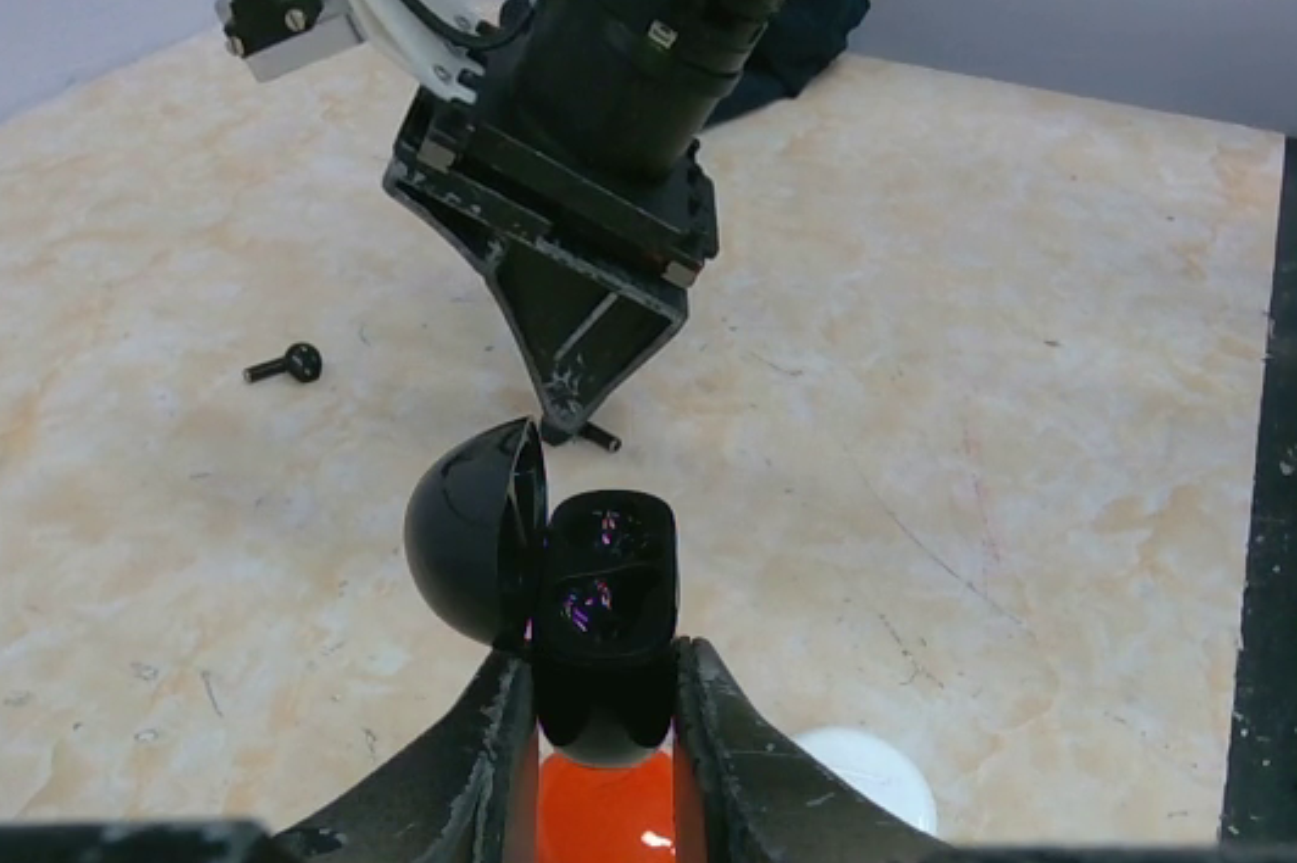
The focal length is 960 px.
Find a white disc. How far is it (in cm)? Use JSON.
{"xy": [854, 756], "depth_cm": 25.9}
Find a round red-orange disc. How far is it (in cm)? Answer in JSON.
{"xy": [605, 820], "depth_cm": 24.8}
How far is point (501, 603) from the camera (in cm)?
12.4
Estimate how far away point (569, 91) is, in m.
0.262
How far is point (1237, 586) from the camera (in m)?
0.325
